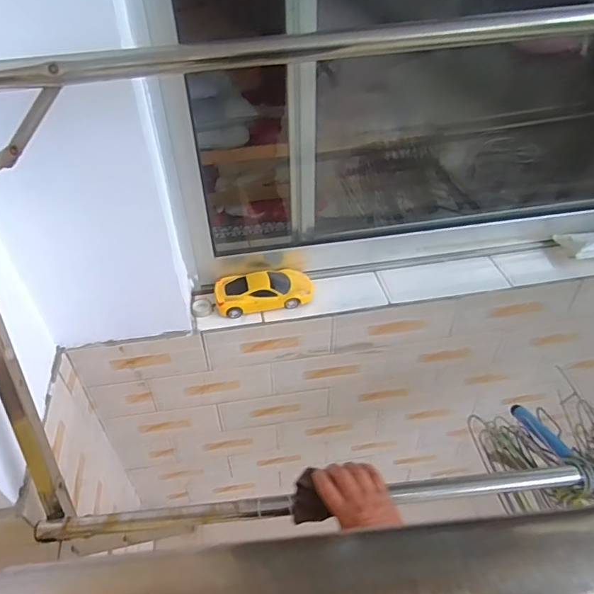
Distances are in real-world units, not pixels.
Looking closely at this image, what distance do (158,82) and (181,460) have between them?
88.7 cm

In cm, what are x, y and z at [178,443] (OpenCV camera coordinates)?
(-29.2, 36.0, 113.8)

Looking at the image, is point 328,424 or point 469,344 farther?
point 328,424

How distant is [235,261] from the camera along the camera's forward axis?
955 mm

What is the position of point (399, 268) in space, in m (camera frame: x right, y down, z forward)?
(0.219, -0.061, 1.034)

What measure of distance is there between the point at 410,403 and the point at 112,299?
810 mm

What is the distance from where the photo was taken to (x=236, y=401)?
1081mm

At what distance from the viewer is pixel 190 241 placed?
0.891 meters

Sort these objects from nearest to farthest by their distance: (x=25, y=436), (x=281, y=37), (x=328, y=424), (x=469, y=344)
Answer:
1. (x=25, y=436)
2. (x=281, y=37)
3. (x=469, y=344)
4. (x=328, y=424)

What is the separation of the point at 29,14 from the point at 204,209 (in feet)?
1.312

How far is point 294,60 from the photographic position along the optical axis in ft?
2.429

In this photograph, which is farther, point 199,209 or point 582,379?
point 582,379

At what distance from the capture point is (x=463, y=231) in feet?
3.809

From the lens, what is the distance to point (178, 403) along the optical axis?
103.8cm

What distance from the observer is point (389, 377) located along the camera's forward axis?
3.741 feet

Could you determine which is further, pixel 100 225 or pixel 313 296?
pixel 313 296

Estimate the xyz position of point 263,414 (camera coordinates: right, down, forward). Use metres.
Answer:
(-0.082, 0.281, 1.122)

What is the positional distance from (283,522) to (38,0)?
69.9 centimetres

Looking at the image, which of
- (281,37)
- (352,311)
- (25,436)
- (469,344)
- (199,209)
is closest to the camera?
(25,436)

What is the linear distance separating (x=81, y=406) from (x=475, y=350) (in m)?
0.879

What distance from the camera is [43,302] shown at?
2.589 ft

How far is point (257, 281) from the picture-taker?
0.932 m

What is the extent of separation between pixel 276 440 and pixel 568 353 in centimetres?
75.1
